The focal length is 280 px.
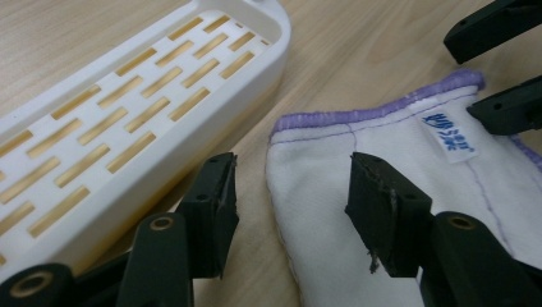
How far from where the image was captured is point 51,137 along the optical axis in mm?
110

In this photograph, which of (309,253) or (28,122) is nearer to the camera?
(309,253)

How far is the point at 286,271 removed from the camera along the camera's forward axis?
10.8cm

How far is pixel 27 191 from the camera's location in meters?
0.100

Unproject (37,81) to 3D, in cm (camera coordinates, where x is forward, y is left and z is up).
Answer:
(13.5, 11.4, 3.5)

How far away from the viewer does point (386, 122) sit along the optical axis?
0.117 metres

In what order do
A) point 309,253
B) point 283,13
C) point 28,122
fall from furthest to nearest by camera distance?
point 283,13, point 28,122, point 309,253

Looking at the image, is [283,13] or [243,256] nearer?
[243,256]

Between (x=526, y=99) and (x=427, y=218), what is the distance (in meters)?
0.089

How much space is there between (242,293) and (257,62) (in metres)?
0.094

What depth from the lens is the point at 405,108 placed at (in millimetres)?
123

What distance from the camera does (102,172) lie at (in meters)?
0.105

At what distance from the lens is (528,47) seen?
18.1 cm

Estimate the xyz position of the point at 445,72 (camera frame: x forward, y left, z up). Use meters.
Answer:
(0.164, -0.104, 0.049)

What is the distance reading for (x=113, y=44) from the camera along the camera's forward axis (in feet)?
0.489

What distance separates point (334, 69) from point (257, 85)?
56mm

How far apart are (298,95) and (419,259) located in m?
0.099
